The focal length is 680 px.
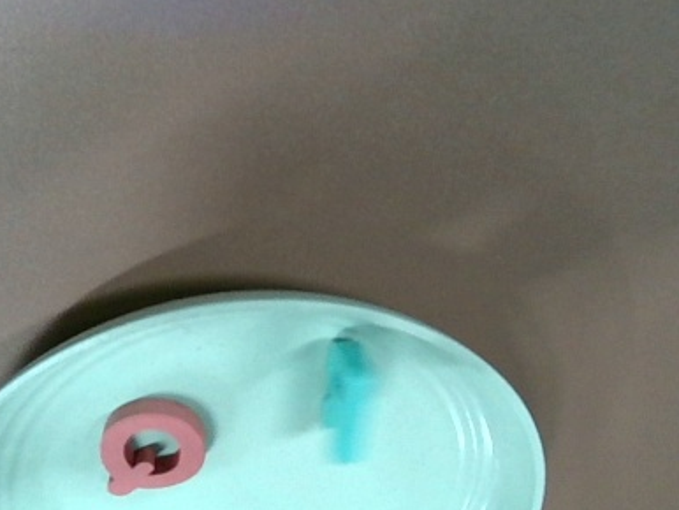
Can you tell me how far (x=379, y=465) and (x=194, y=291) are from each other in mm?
95

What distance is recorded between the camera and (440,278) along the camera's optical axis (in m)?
0.207

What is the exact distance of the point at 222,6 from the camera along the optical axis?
0.520 feet

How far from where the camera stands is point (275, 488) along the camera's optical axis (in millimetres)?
234

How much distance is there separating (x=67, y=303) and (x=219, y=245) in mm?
46

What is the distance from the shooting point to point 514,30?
0.175 meters

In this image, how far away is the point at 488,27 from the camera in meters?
0.174

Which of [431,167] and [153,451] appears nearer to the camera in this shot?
[431,167]

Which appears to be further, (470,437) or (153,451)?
(470,437)

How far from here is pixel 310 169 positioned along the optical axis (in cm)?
18.2

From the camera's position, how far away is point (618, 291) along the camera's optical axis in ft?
0.733

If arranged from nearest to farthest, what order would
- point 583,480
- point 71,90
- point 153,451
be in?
point 71,90 < point 153,451 < point 583,480

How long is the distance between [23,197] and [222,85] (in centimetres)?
5.8

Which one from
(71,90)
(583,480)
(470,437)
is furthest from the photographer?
(583,480)

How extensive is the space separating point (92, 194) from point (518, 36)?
113 millimetres

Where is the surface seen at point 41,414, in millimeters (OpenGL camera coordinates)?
(-90, -48, -197)

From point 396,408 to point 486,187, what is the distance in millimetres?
78

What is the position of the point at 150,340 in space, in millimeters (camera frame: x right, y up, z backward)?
(-55, -25, -192)

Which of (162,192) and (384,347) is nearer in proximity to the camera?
(162,192)

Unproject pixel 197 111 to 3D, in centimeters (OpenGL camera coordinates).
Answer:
(-3.5, 3.5, -16.9)

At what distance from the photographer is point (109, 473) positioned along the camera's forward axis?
0.673ft

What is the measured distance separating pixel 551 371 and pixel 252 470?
108 millimetres

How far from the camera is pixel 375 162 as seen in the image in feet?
0.606
